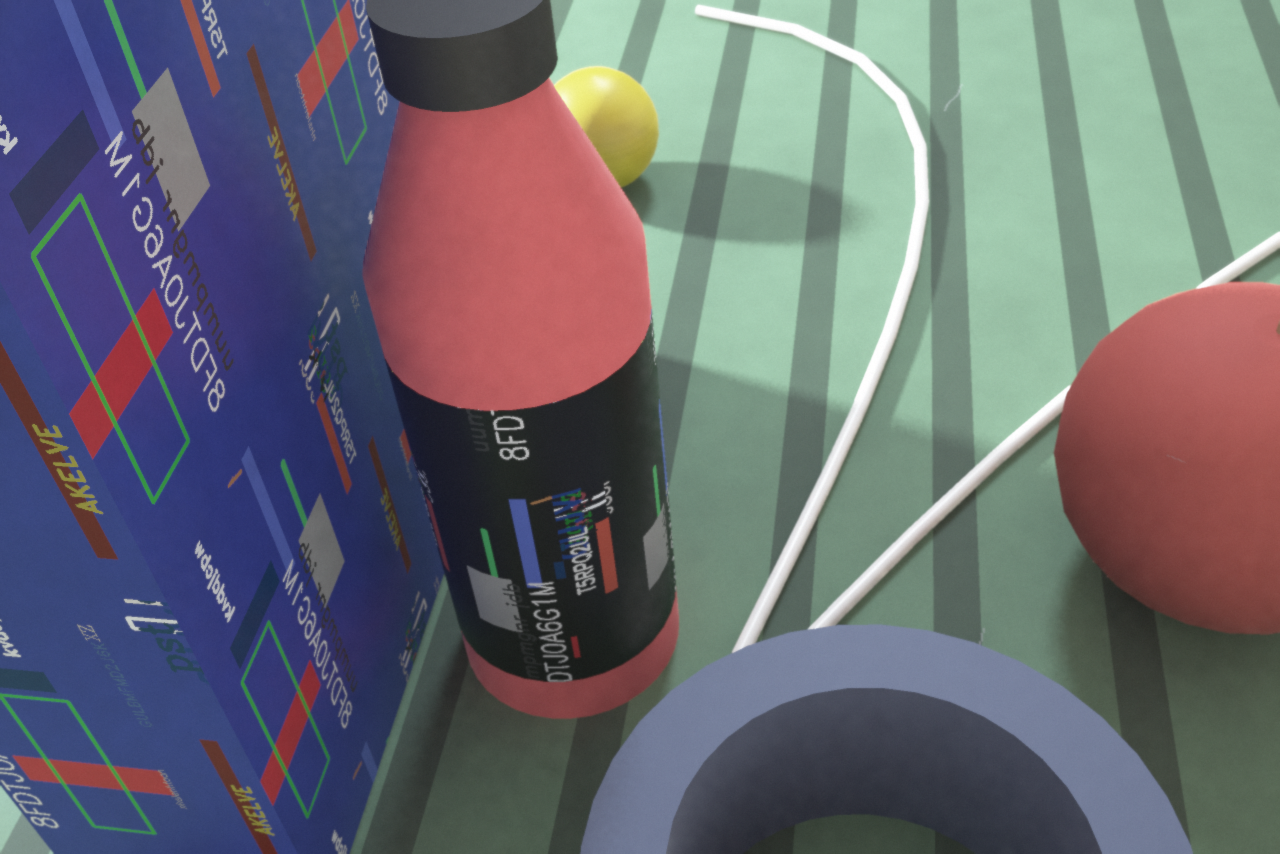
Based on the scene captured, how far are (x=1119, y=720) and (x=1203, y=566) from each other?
0.148 feet

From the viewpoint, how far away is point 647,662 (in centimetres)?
31.0

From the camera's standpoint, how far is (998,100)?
0.495 m

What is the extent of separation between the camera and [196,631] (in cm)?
21.6

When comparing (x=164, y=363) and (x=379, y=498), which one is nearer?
(x=164, y=363)

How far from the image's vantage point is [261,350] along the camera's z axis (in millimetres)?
234

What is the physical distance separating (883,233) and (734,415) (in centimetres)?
10.1

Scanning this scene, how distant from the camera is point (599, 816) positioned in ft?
0.785

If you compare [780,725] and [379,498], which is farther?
[379,498]

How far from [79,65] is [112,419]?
49 mm

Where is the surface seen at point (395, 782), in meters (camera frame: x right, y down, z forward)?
(-0.056, 0.082, 0.303)

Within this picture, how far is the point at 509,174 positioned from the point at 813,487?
16.6 centimetres

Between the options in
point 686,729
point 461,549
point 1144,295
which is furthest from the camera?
point 1144,295

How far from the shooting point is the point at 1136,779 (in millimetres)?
236

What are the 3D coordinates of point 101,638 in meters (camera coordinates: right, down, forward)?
(-0.089, 0.035, 0.217)

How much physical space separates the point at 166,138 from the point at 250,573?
0.258 feet

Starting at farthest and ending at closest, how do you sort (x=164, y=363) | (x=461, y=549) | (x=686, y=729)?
1. (x=461, y=549)
2. (x=686, y=729)
3. (x=164, y=363)

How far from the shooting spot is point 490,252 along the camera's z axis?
0.736 ft

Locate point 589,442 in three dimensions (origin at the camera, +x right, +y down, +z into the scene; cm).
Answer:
(-1.0, 0.3, 25.3)

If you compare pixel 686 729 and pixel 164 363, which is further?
pixel 686 729

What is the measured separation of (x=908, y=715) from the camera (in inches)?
10.19

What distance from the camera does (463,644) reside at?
33.0 cm
